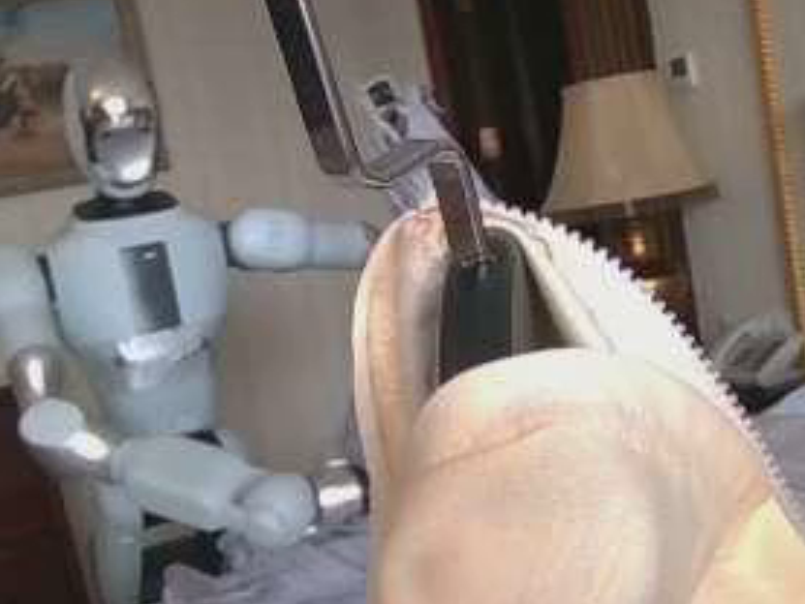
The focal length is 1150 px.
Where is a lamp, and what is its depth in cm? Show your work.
Location: (629, 172)
Edge pixels: (554, 182), (686, 202)
Span in the image = √((686 − 554)² + (202 − 182)²) = 134 px
Real span ≈ 31.5 cm
Distance from the camera = focal length × real span / span in the image = 1150 × 31.5 / 134 = 270.3 cm
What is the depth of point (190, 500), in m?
1.499
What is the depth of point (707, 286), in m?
2.953
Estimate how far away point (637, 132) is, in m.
2.655
